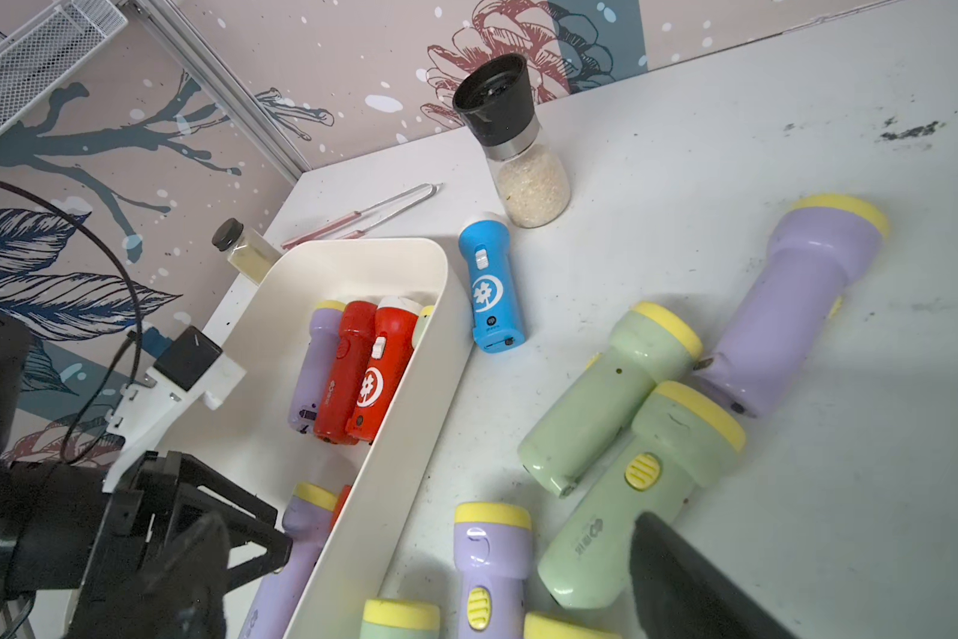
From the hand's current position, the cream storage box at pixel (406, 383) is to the left.
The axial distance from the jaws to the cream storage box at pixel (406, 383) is 0.153 metres.
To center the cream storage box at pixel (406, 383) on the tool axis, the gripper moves 0.017 metres to the left and 0.075 metres down.
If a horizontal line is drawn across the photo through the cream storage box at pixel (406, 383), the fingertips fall below it.
